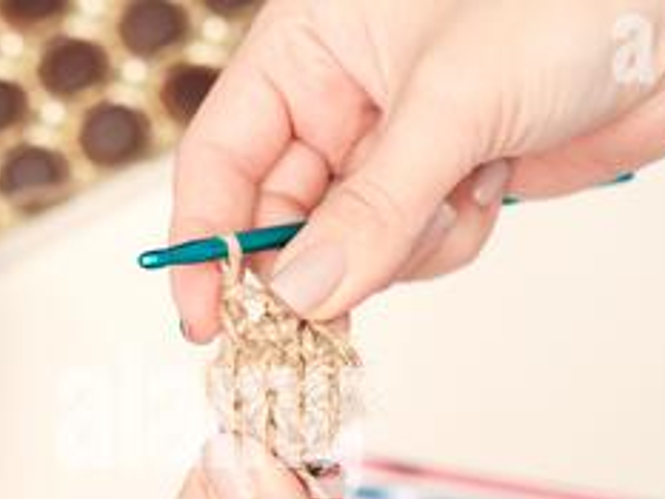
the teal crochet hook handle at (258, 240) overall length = 140 millimeters
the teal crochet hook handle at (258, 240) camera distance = 560 millimeters
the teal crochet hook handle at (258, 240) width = 6 millimeters
